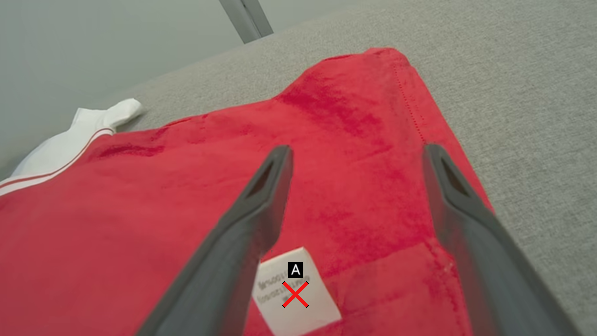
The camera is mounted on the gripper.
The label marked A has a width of 0.026 meters.
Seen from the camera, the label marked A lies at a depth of 0.122 meters.
